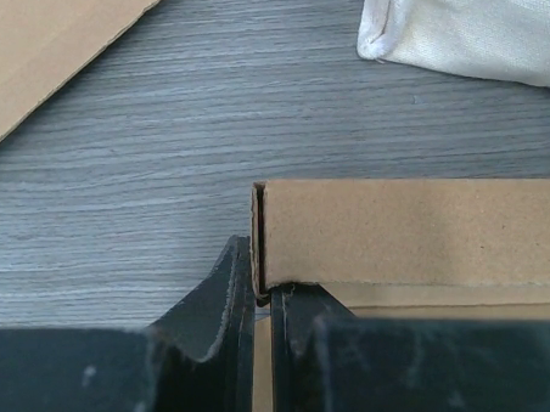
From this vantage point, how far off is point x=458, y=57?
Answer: 193 mm
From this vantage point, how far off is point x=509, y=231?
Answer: 99 mm
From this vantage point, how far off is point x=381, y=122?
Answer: 205 mm
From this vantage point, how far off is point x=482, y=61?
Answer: 189 mm
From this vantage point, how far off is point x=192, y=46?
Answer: 218 mm
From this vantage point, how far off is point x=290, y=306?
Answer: 93 mm
